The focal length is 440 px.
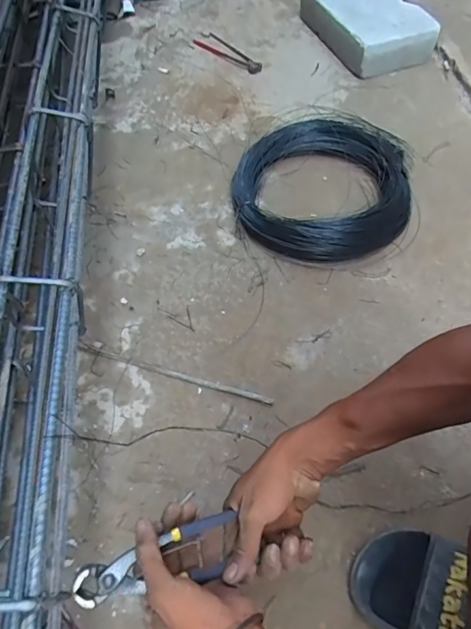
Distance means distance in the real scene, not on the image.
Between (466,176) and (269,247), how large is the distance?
0.39 metres

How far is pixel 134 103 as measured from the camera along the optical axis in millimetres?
953

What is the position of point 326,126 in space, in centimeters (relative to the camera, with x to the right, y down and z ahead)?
(16.9, -34.8, 81.7)

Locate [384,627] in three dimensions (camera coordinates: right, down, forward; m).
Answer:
(0.153, 0.321, 0.453)

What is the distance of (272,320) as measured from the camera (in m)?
0.66

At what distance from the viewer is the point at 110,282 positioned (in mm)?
713

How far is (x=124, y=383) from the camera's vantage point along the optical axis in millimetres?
617

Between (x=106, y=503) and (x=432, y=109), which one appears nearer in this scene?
(x=106, y=503)

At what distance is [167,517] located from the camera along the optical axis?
16.63 inches

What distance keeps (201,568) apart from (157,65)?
3.355 ft

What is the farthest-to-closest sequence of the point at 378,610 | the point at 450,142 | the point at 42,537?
the point at 450,142, the point at 378,610, the point at 42,537

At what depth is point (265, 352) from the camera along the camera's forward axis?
24.92 inches

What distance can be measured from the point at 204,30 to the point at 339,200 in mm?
650

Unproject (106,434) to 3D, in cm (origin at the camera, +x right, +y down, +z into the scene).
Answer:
(-17.0, 15.8, 58.0)

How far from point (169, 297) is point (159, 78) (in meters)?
0.59

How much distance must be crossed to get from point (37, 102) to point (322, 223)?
16.15 inches

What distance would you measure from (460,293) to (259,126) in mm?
515

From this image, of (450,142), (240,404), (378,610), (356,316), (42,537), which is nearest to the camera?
(42,537)

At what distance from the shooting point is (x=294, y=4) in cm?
114.0

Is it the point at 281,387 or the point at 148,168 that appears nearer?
the point at 281,387

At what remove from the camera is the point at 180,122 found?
36.06 inches

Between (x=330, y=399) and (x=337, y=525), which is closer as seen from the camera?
(x=337, y=525)

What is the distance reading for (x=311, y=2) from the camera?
1.05 metres
